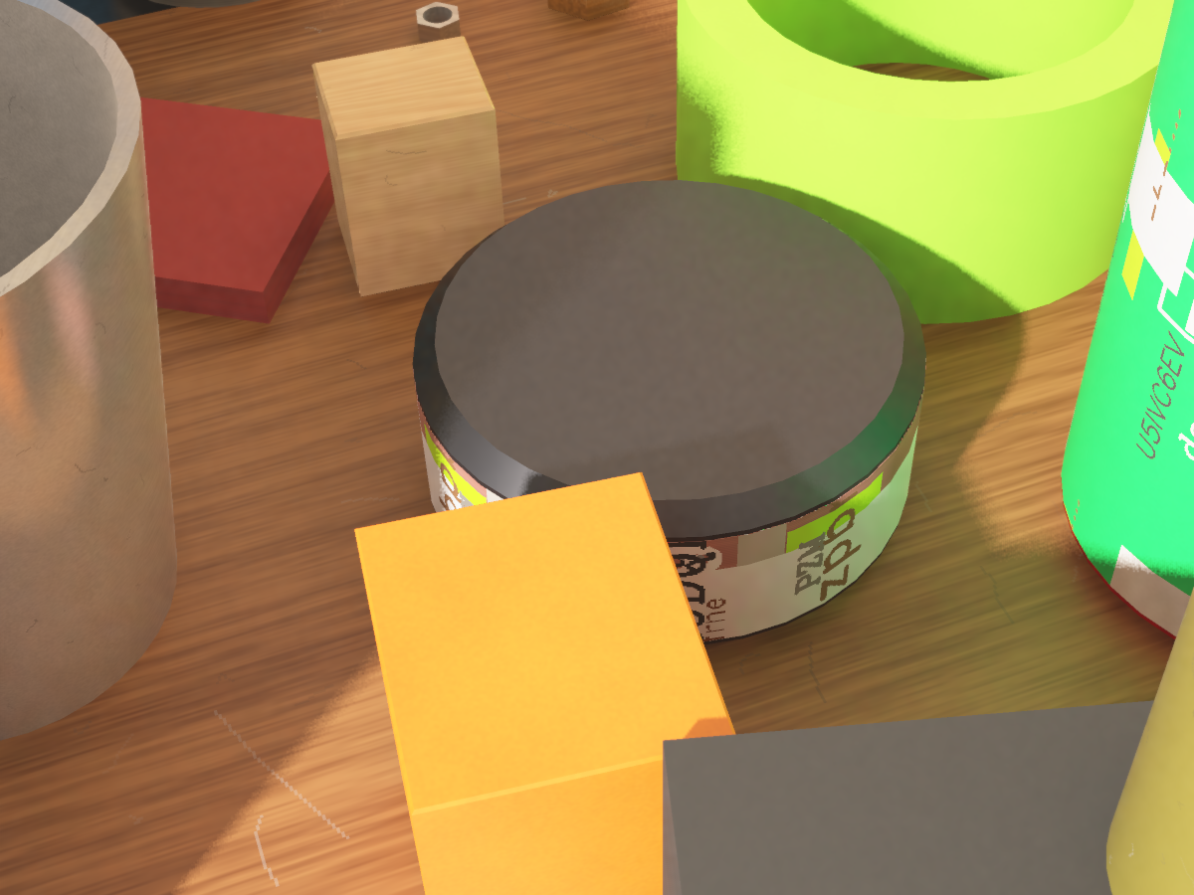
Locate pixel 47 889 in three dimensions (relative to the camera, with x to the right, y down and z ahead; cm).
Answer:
(-8.1, 6.6, 26.2)

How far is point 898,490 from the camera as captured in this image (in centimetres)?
29.1

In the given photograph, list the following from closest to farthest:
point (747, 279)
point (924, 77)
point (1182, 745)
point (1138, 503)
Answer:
point (1182, 745) < point (1138, 503) < point (747, 279) < point (924, 77)

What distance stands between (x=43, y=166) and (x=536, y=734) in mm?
130

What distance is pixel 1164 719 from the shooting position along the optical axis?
6.55 inches

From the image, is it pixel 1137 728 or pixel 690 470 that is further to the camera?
pixel 690 470

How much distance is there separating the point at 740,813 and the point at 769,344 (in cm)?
11.1

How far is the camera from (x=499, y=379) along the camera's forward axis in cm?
28.4

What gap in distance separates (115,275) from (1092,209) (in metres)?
0.18

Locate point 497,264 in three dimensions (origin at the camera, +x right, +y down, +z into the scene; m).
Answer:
(-0.017, -0.031, 0.303)

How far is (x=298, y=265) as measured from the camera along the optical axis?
1.170 feet

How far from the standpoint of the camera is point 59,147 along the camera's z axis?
0.27 m

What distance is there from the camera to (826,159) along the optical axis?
1.052 ft

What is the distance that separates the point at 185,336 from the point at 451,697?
6.14 inches

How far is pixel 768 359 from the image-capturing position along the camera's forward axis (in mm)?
286

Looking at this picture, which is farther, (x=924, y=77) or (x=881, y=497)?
(x=924, y=77)

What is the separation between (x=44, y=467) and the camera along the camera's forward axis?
240mm
